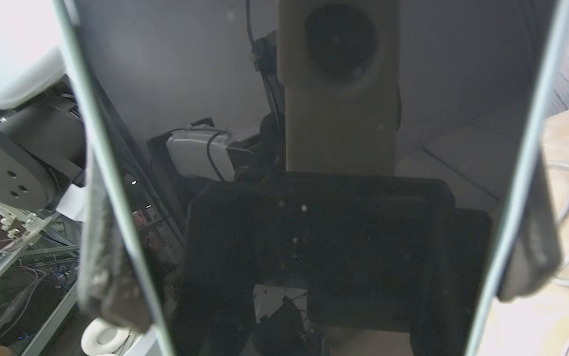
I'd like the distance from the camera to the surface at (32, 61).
Around 0.203 meters.

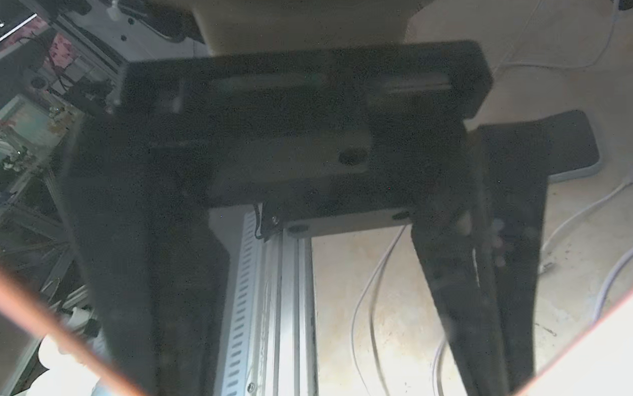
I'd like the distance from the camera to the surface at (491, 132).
Around 0.069 meters.

